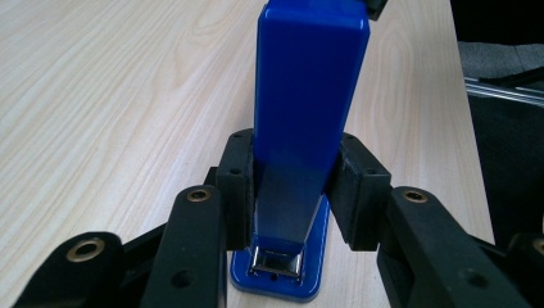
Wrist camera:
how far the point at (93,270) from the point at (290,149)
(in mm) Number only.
53
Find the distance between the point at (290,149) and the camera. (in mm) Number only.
80
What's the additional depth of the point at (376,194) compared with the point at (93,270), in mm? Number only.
21
